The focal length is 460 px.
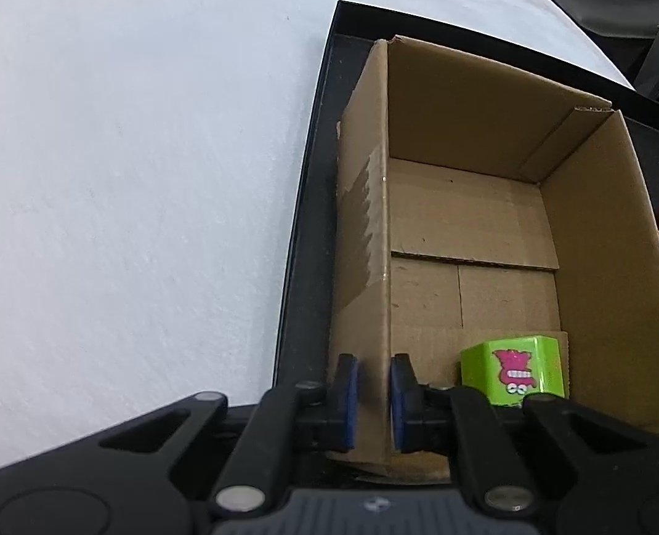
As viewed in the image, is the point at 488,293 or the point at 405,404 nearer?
the point at 405,404

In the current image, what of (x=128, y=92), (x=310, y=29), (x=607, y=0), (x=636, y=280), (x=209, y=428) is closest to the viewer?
(x=209, y=428)

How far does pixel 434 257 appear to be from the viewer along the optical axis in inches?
10.01

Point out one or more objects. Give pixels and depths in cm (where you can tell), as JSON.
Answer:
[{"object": "black tray", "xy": [313, 189]}, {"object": "cardboard box", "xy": [503, 213], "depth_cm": 27.2}, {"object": "green cube", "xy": [513, 369], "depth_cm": 20.6}]

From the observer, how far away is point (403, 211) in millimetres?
262

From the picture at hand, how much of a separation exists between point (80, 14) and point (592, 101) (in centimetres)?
40.7

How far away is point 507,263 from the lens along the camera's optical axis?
0.259 metres

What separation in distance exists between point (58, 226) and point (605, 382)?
32.6 centimetres

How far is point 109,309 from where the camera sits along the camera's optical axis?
23.1 cm

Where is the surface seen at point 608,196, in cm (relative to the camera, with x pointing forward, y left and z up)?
(22.3, -15.7, 4.0)

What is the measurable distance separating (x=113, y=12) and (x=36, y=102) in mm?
113

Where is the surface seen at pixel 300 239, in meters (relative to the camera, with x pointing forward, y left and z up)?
(0.262, 0.017, 0.016)

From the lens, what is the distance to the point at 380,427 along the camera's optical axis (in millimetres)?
137

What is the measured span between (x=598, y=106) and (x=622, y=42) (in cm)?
47.4

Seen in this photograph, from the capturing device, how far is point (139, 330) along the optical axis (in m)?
0.229

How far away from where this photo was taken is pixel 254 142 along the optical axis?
28.6cm

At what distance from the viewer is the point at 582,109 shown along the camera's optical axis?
0.222 meters

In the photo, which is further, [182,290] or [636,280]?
[182,290]
